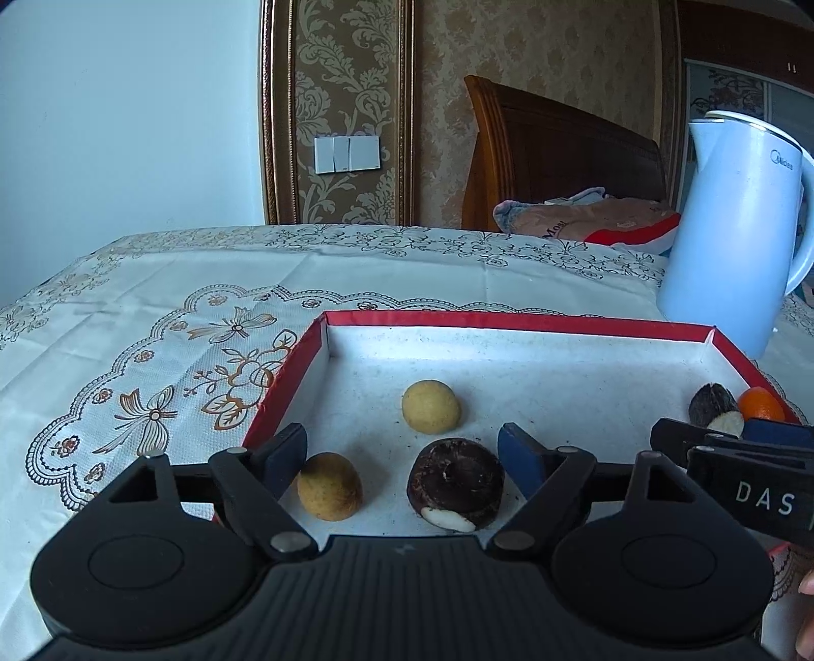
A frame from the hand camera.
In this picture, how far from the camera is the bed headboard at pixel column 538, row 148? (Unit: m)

1.127 m or so.

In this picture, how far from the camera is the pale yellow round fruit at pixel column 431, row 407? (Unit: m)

0.185 m or so.

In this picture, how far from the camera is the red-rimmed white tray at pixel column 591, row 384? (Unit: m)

0.232 m or so.

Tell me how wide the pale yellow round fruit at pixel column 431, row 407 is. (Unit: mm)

Approximately 30 mm.

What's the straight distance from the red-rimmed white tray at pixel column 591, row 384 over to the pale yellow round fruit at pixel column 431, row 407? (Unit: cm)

Approximately 12.1 cm.

